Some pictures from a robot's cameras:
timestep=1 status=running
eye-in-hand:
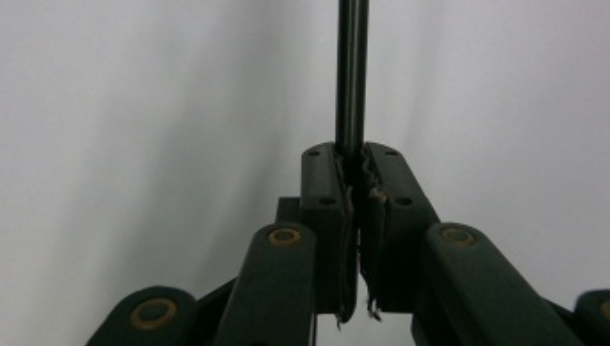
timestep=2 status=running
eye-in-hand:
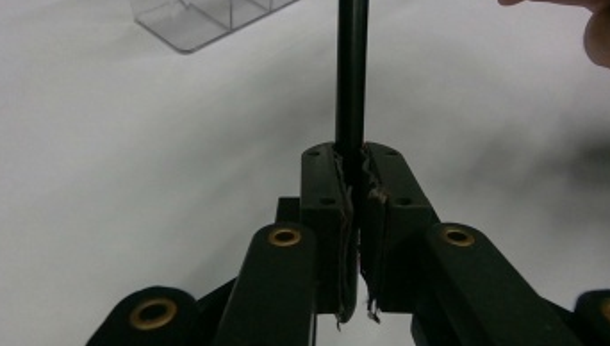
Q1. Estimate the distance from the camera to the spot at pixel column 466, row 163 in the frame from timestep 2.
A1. The depth is 0.235m.

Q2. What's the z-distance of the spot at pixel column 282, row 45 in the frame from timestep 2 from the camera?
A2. 0.284m from the camera.

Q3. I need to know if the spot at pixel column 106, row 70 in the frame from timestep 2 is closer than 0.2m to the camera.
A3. no

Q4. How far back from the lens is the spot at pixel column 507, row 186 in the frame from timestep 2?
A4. Its depth is about 0.228m.

